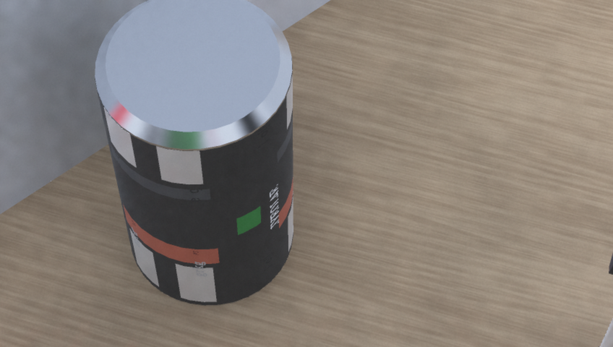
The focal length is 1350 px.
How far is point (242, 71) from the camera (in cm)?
44.7
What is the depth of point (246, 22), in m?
0.46
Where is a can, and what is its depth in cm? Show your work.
Position in the image: (201, 144)
Endpoints: (110, 153), (292, 152)
Size in pixels = sqrt((292 - 110)**2 + (153 - 152)**2) = 182 px
Actual size ~ 6.4 cm
Depth = focal length * actual size / size in pixels = 1350 * 6.4 / 182 = 47.5 cm
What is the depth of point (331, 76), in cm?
59.6
